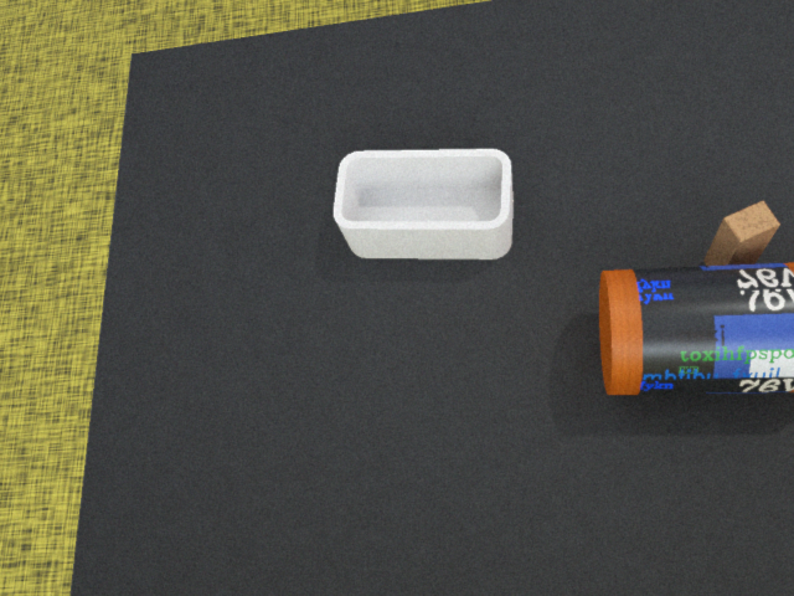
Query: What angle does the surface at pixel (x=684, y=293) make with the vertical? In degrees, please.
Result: 75 deg
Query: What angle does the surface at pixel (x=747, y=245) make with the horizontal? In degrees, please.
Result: 89 deg
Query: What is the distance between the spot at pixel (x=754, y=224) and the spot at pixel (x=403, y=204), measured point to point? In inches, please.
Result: 8.3 inches
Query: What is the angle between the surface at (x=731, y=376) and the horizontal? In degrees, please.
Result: 64 deg
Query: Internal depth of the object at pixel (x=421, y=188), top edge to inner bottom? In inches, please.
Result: 1.5 inches
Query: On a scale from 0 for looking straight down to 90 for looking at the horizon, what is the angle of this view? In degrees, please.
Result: 23 deg
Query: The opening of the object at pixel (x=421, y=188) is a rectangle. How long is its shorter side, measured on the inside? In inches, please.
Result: 1.7 inches
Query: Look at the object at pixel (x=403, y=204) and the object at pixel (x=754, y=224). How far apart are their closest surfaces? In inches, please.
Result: 4.5 inches
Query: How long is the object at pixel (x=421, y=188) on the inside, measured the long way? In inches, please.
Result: 3.8 inches
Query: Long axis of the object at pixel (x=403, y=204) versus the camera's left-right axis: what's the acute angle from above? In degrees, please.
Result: 5 deg
